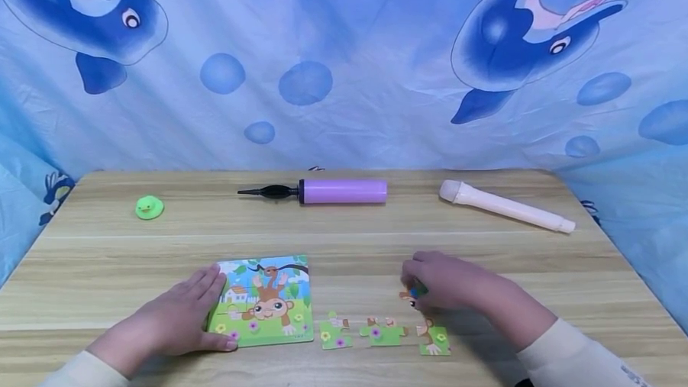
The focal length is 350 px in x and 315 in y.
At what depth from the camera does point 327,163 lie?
0.749m

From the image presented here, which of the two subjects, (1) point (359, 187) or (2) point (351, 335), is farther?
(1) point (359, 187)

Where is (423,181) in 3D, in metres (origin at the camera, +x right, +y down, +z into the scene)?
(0.164, -0.028, 0.747)

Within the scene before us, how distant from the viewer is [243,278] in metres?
0.554

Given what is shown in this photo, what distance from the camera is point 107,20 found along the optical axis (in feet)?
1.488

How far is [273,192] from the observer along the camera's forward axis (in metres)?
0.667

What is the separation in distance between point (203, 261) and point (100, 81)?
14.32 inches

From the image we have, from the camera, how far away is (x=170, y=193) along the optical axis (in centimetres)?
68.1

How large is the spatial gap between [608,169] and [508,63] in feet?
0.986

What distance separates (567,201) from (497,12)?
0.448 meters

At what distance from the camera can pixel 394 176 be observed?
772 mm

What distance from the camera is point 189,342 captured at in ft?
1.397

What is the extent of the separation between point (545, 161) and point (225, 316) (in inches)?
27.47

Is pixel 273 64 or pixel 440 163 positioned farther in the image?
pixel 440 163

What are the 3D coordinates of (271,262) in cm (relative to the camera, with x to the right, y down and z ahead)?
(-12.0, 12.4, 57.9)

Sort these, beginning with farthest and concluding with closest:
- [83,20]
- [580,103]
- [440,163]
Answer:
[440,163]
[580,103]
[83,20]

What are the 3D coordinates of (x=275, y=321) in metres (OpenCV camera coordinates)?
(-0.098, 0.203, 0.510)

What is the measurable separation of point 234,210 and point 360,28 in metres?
0.408

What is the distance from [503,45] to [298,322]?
53.1 cm

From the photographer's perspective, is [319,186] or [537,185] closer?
[319,186]

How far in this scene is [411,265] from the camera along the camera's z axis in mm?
522

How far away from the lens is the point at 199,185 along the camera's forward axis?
0.699 m

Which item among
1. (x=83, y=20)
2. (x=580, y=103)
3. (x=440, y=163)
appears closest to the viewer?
(x=83, y=20)
